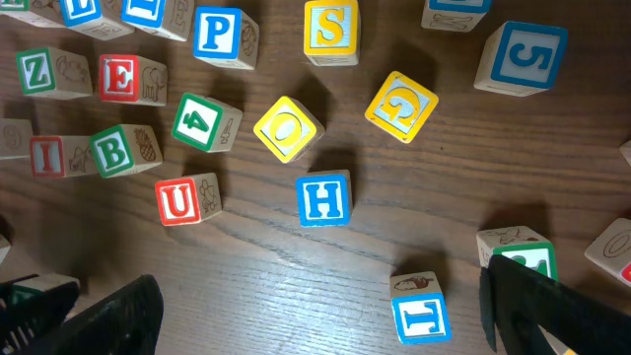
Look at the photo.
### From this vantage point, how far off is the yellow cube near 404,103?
17.5 centimeters

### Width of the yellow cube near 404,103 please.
3.0 centimeters

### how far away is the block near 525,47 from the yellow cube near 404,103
6.4 centimeters

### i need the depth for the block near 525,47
16.0 centimeters

